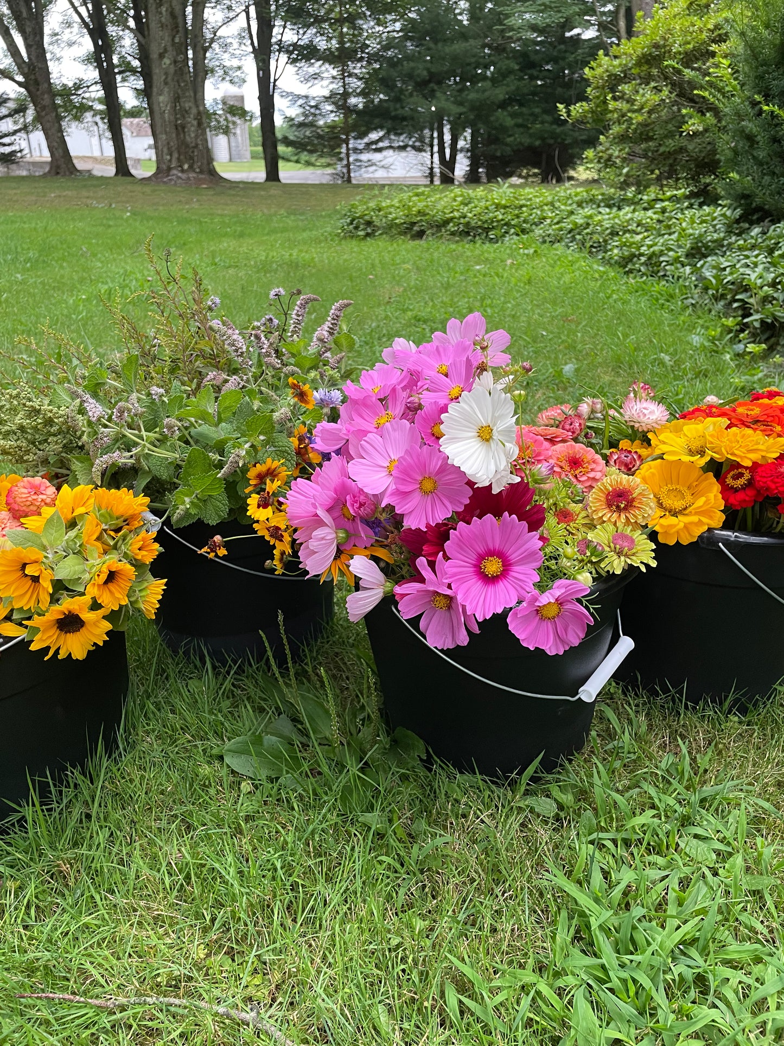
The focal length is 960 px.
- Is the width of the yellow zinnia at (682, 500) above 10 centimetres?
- nope
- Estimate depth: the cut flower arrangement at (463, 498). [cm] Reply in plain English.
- Looking through the camera, the cut flower arrangement at (463, 498) is about 83.1 centimetres away.
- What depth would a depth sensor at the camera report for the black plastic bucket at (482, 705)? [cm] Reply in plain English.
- The depth of the black plastic bucket at (482, 705) is 94.2 centimetres.
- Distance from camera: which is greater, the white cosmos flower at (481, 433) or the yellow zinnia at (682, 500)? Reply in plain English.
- Of the white cosmos flower at (481, 433) and the yellow zinnia at (682, 500), the one with the larger depth is the yellow zinnia.
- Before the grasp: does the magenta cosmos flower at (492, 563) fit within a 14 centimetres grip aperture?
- yep
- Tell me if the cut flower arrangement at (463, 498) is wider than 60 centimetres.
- nope
